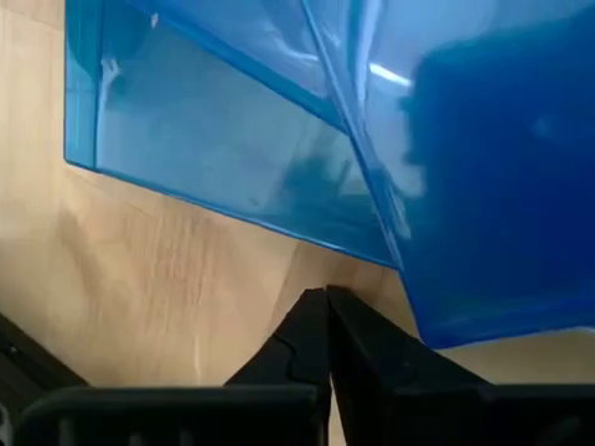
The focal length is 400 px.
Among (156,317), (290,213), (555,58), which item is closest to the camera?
(555,58)

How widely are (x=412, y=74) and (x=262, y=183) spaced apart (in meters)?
0.04

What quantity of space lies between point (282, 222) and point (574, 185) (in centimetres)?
6.4

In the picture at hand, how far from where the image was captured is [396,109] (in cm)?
8.8

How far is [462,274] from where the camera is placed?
90 millimetres

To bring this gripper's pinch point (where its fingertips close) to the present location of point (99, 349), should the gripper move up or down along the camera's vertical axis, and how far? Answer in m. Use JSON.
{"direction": "down", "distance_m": 0.025}

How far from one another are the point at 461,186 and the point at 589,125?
2.5 cm

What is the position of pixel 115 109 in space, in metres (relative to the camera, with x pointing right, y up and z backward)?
(-0.053, 0.033, -0.116)

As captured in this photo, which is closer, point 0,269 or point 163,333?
point 163,333

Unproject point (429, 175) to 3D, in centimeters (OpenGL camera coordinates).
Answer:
(2.9, 1.0, -8.8)

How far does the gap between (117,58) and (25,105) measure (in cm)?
4.6

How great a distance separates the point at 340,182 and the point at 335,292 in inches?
1.08

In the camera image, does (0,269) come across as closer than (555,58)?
No

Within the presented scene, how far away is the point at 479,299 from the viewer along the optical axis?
0.296 ft

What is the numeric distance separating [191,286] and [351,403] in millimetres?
61

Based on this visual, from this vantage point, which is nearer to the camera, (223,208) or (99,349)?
(223,208)

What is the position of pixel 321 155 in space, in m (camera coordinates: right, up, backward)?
(0.006, 0.016, -0.098)

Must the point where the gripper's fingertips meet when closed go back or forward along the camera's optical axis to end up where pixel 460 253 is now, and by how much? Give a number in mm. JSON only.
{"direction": "back", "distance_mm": 20}

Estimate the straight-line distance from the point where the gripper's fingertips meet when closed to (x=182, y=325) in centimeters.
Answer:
4.7

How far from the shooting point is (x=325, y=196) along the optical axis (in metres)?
0.10

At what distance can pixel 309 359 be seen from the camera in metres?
0.07

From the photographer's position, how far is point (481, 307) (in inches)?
3.55

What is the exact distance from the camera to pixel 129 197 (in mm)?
123

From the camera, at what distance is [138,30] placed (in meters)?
0.11

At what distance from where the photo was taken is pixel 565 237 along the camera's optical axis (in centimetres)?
8.3

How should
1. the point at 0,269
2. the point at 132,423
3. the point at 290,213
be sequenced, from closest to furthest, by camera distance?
the point at 132,423, the point at 290,213, the point at 0,269

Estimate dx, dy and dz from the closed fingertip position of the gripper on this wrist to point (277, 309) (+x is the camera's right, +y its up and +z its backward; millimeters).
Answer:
(-12, -4, -2)
